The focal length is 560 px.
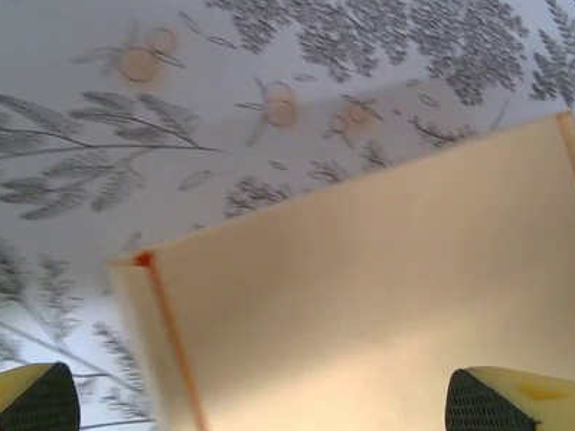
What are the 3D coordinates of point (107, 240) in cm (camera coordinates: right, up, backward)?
(-5.1, -0.7, -15.8)

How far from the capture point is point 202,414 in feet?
0.409

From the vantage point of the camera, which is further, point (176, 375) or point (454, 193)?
point (454, 193)

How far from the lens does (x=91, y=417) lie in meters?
0.153

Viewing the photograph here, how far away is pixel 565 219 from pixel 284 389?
106 millimetres

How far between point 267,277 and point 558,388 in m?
0.069

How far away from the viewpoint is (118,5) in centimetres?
16.4

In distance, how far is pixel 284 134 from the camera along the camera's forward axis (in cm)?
18.5

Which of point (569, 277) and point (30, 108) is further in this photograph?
point (569, 277)

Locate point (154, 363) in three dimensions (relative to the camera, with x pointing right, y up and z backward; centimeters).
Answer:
(-2.9, -3.2, -12.2)

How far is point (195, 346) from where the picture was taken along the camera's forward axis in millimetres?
125

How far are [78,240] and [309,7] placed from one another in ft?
0.359

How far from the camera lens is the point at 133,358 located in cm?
15.9

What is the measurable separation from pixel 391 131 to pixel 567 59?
0.349ft

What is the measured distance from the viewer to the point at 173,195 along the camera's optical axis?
0.167 m

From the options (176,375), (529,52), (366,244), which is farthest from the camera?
(529,52)

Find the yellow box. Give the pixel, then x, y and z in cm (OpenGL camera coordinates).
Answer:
[384, 296], at (2.5, -2.1, -14.6)

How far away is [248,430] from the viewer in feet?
0.422
